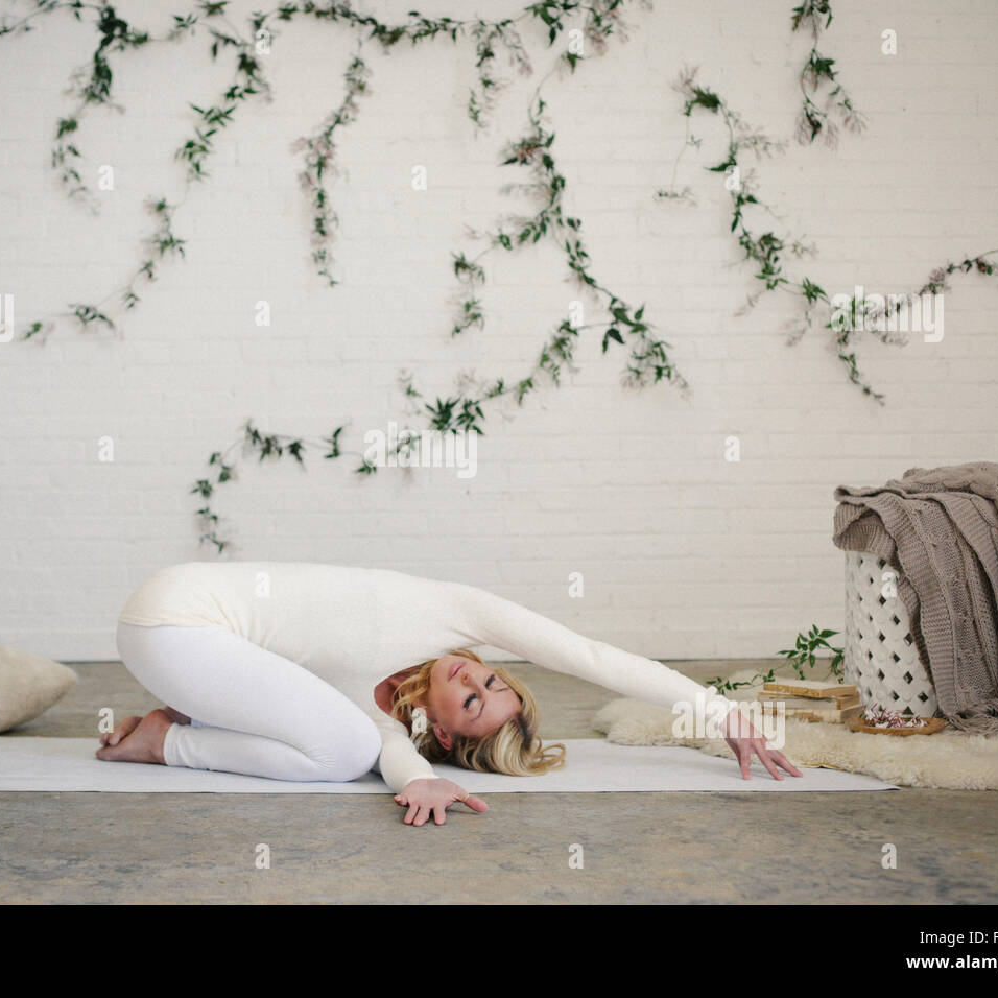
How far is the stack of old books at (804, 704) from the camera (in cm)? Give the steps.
Edge pixels: (757, 696), (861, 706)
Actual size ≈ 27.4 cm
Apparent size = √((861 - 757)² + (706 - 696)²) = 104 px
Focal length ≈ 1160 px
Distance from the camera = focal length · actual size / apparent size = 1160 · 27.4 / 104 = 305.6 cm
